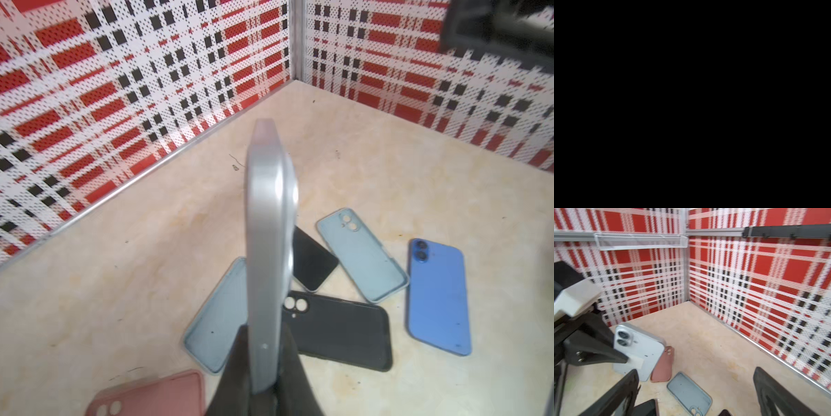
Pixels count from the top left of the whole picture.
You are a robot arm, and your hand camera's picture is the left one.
Estimate the blue phone @ column 438, row 294's real width, not how big it looks in the image. 83 mm.
Do you know how wide the grey-blue cases @ column 362, row 256 is? 76 mm.
Please, the length of the blue phone @ column 438, row 294? 144 mm.
